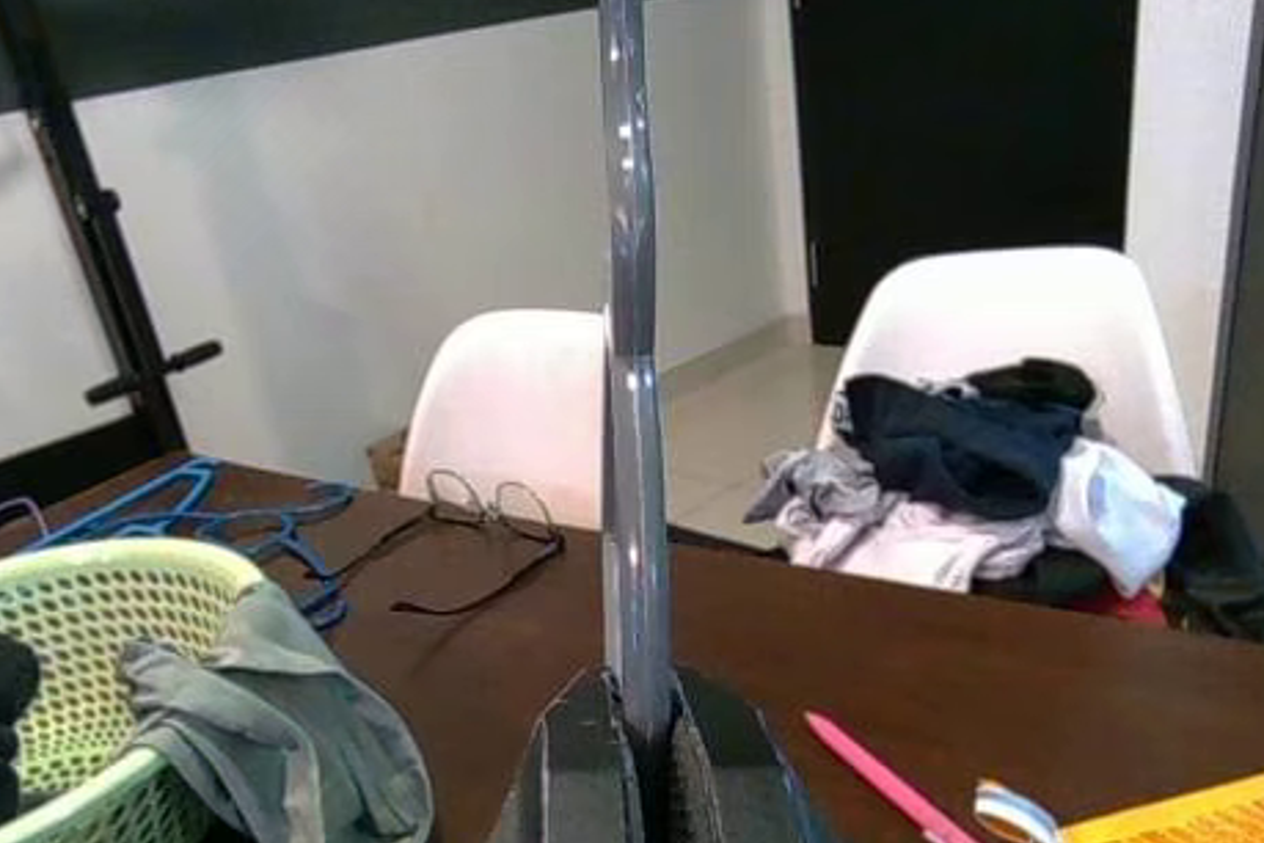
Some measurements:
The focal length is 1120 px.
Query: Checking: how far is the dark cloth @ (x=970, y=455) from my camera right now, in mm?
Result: 907 mm
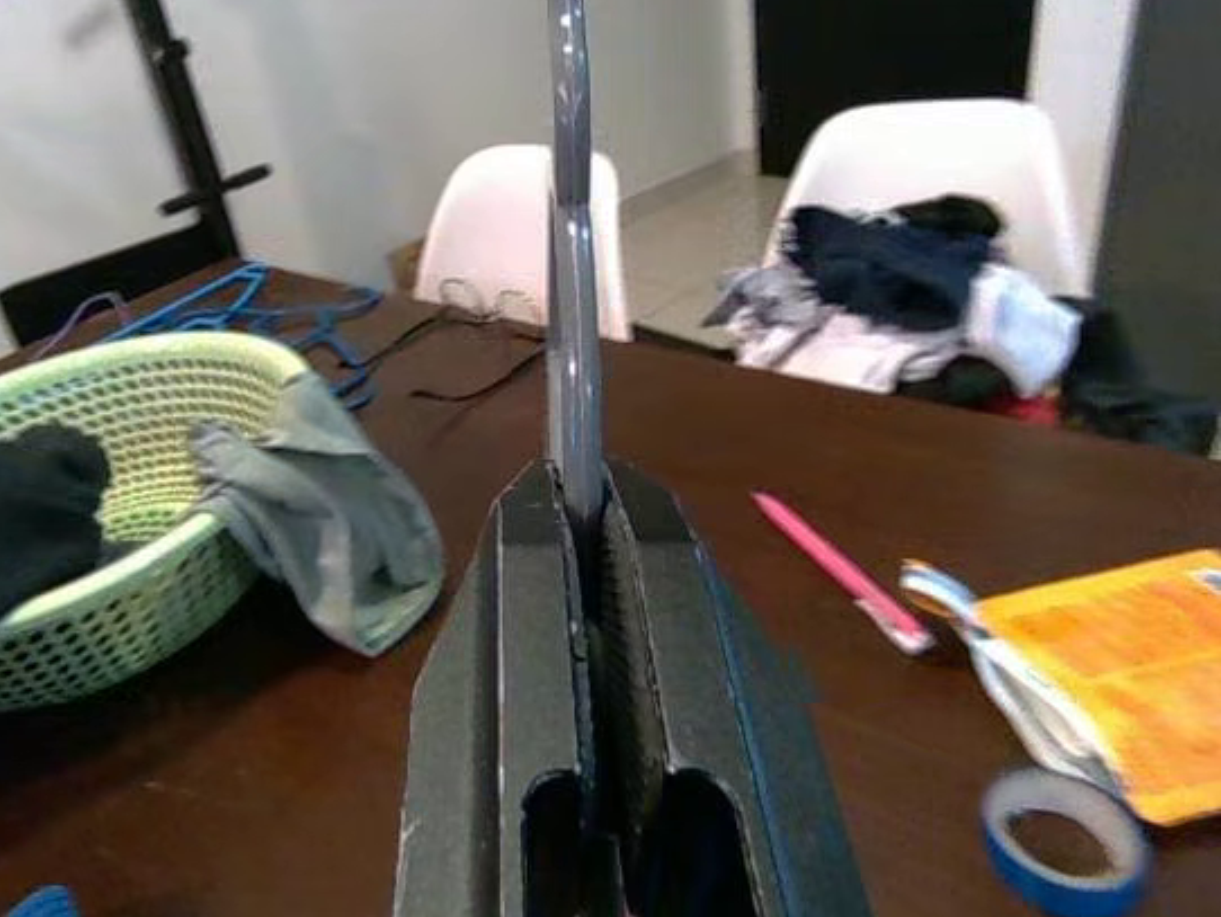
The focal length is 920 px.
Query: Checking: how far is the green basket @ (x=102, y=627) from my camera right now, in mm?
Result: 434 mm
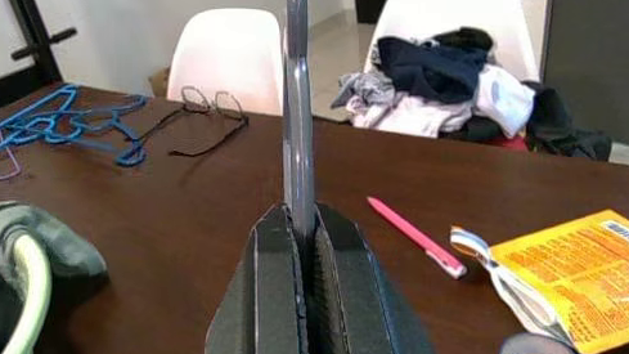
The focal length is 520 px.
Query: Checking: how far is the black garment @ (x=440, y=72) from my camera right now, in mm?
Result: 902 mm
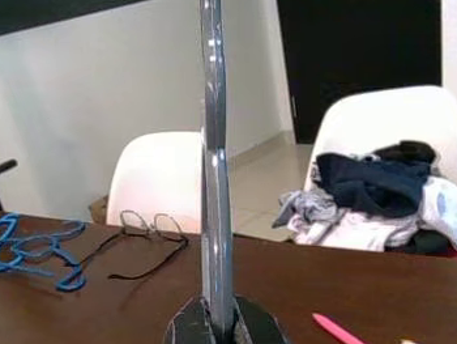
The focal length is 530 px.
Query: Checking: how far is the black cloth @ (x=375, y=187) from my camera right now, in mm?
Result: 900 mm
